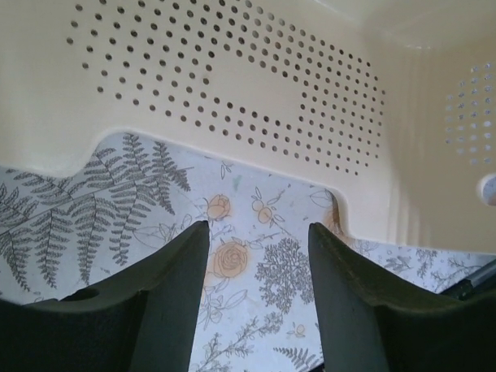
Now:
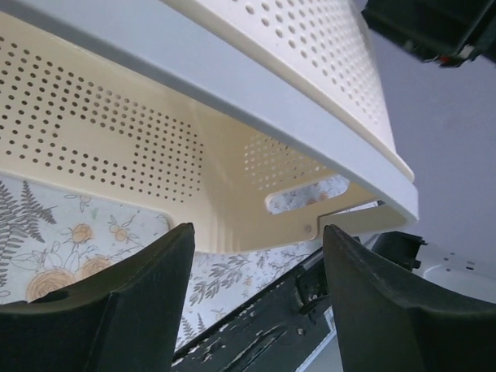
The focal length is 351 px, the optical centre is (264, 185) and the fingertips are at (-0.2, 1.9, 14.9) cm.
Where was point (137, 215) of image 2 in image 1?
[286, 190]
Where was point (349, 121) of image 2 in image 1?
out of view
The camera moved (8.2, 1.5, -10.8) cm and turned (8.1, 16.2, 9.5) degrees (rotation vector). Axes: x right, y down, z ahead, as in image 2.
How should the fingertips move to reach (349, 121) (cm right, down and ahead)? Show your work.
Same point in image 1: out of view, so can't triangulate
Depth ~ 19.1 cm
Right of the camera = (x - centre x) * depth / focal length = (349 - 264) * 19.1 / 351 = 4.6 cm
Down from the camera = (y - centre y) * depth / focal length = (121 - 185) * 19.1 / 351 = -3.5 cm
Offset = (right, down, depth) - fingertips = (4.6, -3.5, 19.1) - (-0.2, 1.9, 14.9) = (4.8, -5.4, 4.2) cm
Is that point where the fingertips would close? no
